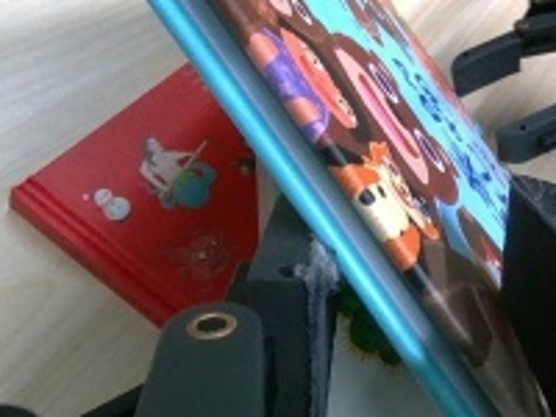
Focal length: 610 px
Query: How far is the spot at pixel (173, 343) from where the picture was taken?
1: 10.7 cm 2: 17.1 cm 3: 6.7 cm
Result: 3: 6.7 cm
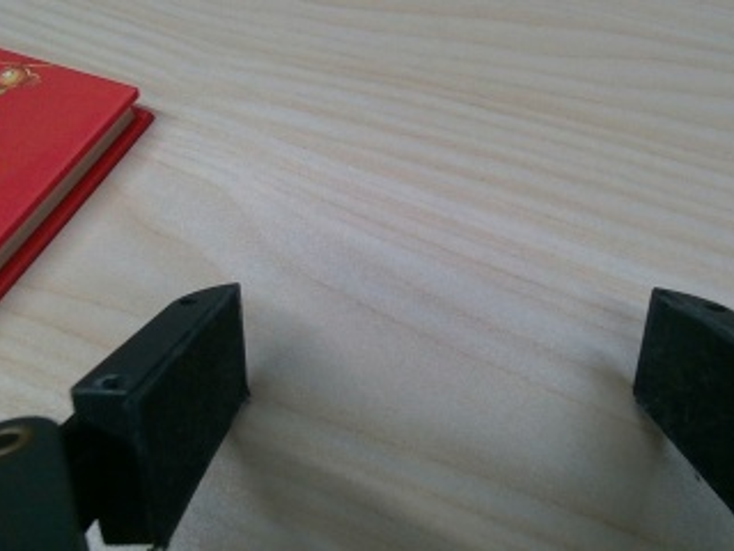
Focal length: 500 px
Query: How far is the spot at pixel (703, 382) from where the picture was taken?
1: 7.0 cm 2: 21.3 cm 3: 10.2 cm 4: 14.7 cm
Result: 1: 7.0 cm
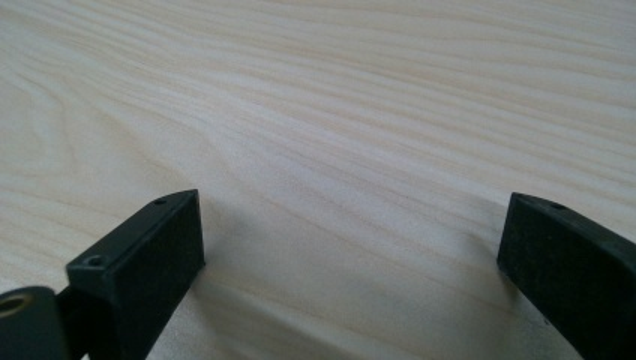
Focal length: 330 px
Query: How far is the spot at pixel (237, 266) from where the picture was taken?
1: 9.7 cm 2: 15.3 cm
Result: 1: 9.7 cm
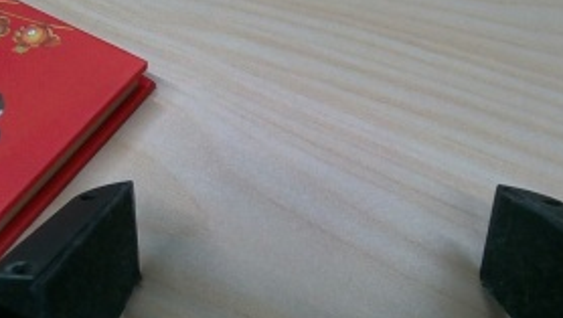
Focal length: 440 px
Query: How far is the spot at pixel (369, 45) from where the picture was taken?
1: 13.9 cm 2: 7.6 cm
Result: 1: 13.9 cm
